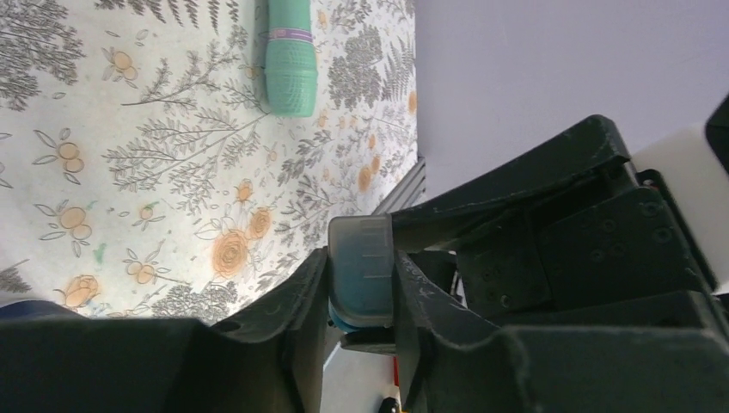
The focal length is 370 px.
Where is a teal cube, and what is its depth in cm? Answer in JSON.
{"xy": [354, 314], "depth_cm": 12.3}
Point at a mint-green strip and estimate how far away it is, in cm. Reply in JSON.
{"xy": [289, 60], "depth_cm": 29.9}
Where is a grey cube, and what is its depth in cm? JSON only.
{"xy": [361, 245], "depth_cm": 13.0}
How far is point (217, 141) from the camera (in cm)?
28.7
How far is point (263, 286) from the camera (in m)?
0.37
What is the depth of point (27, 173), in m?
0.18
